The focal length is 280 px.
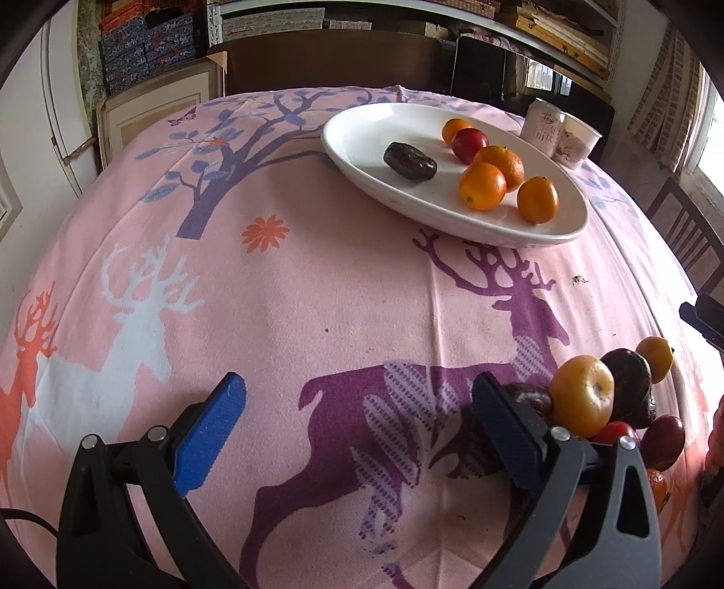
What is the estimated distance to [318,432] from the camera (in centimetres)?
10.9

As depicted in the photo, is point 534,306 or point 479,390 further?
point 534,306

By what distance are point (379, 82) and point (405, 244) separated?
1034 mm

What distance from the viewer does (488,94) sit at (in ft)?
2.604

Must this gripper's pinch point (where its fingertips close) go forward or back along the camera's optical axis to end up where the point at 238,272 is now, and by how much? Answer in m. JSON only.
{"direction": "forward", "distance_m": 0.025}

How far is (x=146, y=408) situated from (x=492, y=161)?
0.943ft

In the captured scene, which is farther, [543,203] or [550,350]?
[543,203]

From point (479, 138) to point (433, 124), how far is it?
0.092 meters

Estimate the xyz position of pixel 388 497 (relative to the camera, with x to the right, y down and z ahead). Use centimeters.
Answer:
(1.3, 8.3, 9.4)

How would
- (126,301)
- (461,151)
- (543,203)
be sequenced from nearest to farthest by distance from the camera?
(126,301) → (543,203) → (461,151)

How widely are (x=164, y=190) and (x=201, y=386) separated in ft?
0.668

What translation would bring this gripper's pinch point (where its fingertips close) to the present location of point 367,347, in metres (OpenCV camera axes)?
(0.005, -0.011, 0.004)

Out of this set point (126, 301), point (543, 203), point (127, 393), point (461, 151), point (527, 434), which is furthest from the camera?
point (461, 151)

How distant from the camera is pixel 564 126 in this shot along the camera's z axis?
284mm

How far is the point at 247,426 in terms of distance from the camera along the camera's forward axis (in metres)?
0.107

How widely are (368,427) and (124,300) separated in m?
0.167

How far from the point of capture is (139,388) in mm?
107

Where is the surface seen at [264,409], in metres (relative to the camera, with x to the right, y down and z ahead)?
(-0.042, 0.050, 0.113)

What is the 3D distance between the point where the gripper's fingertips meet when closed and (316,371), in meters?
0.020

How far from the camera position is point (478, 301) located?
15.5 cm

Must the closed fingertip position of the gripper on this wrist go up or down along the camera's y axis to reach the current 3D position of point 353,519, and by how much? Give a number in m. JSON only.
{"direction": "down", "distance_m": 0.055}

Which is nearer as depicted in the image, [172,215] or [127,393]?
[127,393]

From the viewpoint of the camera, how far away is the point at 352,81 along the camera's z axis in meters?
0.828

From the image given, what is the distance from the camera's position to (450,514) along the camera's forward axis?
3.48 inches

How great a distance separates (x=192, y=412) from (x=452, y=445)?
107 mm

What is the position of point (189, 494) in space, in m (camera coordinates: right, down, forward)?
(-0.075, 0.087, 0.084)

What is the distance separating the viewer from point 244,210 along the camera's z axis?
189mm
